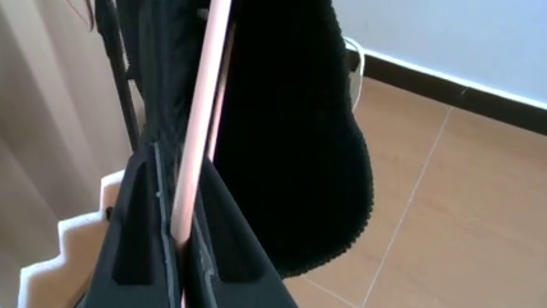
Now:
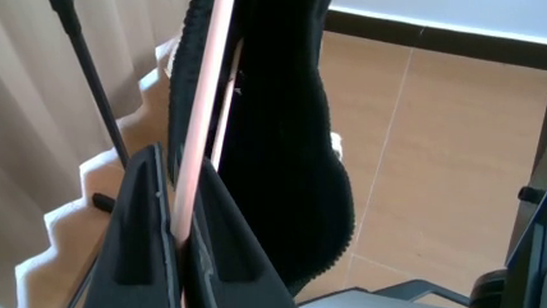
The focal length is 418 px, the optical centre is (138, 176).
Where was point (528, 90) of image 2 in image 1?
out of view
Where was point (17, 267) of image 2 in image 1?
[23, 270]
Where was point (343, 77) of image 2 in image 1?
[376, 126]
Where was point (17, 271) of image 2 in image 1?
[22, 273]
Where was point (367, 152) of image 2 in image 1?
[390, 207]
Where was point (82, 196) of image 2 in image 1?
[99, 208]
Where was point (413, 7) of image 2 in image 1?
[458, 66]
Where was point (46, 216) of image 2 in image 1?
[60, 224]
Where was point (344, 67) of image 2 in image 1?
[378, 113]
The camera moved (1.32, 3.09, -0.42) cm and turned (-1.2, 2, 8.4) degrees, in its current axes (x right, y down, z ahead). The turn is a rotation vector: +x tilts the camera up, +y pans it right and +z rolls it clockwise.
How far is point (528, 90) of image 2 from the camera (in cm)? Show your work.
In image 1: out of view, so can't triangulate
Depth by eye ≈ 125.4 cm
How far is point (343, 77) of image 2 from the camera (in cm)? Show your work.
In image 1: (376, 126)
Lens distortion: small
Corrected for the turn = (376, 126) rotated by (1.2, -2, -8.4) degrees = (348, 85)
Parallax in y = 85 - 77 = 8 px, too small to triangulate
Depth by eye ≈ 141.7 cm
